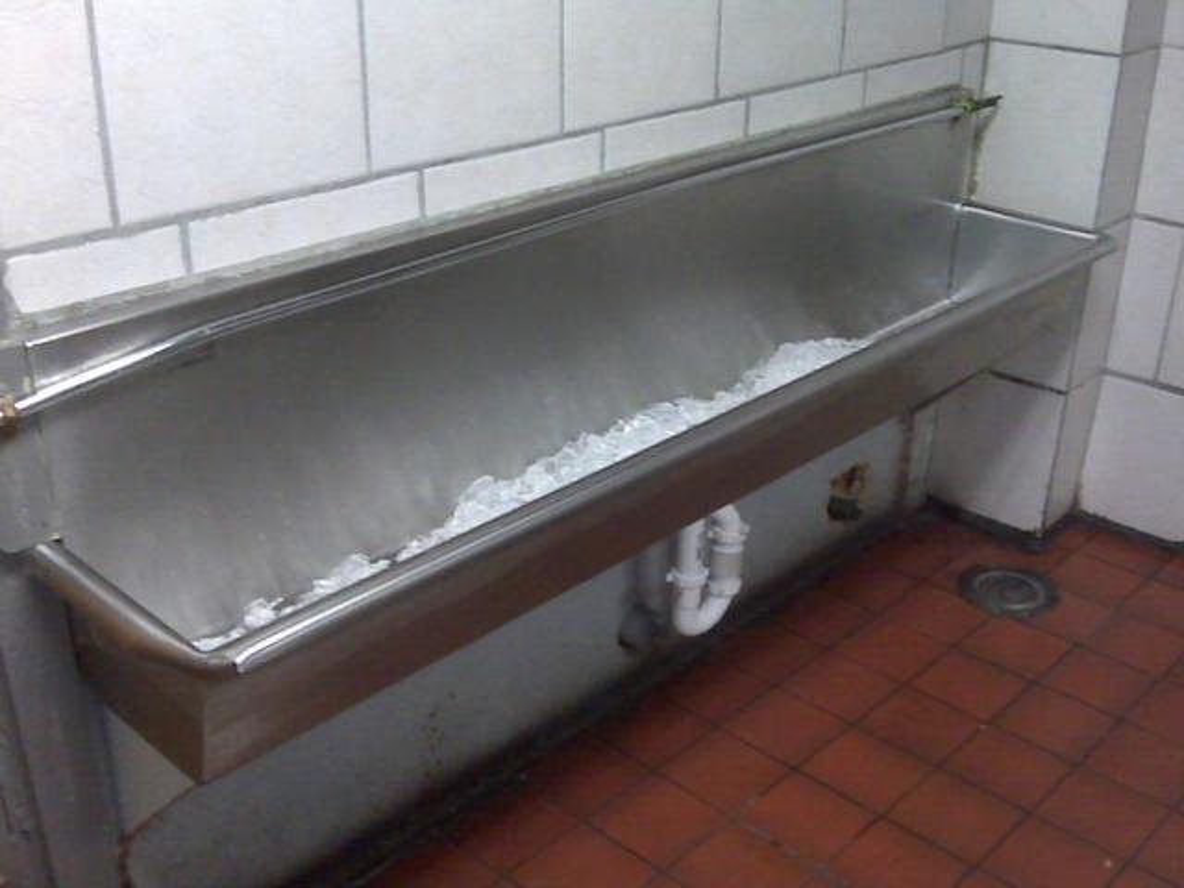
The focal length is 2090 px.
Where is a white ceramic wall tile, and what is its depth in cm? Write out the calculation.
Pixel: (302, 222)
Edge pixels: (191, 248), (419, 195)
Size in the image = √((419 - 191)² + (248 - 195)²) = 234 px
Actual size ≈ 27.3 cm
Depth = focal length × actual size / size in the image = 2090 × 27.3 / 234 = 243.8 cm
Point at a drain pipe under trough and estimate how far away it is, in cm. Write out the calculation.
Pixel: (711, 576)
Edge pixels: (689, 635), (727, 505)
Size in the image = √((727 - 689)² + (635 - 505)²) = 135 px
Actual size ≈ 19.4 cm
Depth = focal length × actual size / size in the image = 2090 × 19.4 / 135 = 300.3 cm
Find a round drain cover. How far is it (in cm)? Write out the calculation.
Pixel: (1007, 591)
Edge pixels: (959, 583), (1059, 598)
Size in the image = √((1059 - 959)² + (598 - 583)²) = 101 px
Actual size ≈ 16.4 cm
Depth = focal length × actual size / size in the image = 2090 × 16.4 / 101 = 339.4 cm
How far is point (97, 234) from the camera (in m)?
2.287
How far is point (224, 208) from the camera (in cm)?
237.5
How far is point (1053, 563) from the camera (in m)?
3.487
